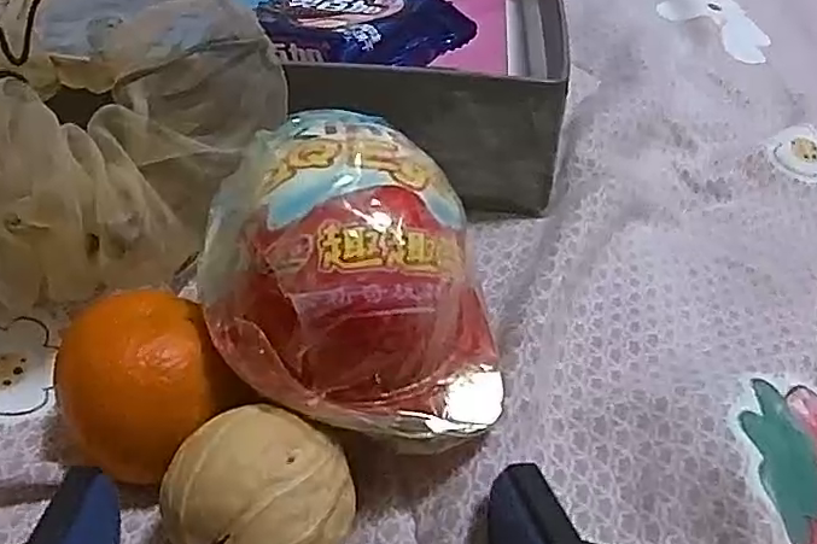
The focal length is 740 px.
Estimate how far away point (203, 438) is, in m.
0.12
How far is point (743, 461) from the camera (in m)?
0.12
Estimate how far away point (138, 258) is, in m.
0.16
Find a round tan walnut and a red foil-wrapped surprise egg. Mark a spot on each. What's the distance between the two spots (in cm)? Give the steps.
Round tan walnut: pixel (256, 506), depth: about 11.4 cm
Red foil-wrapped surprise egg: pixel (350, 293), depth: about 11.9 cm
Gap in the image plane: about 3.7 cm
Depth gap = 11.9 - 11.4 = 0.5 cm
Straight-line distance = sqrt(gap in the image plane^2 + depth gap^2) = sqrt(3.7^2 + 0.5^2) = 3.7 cm
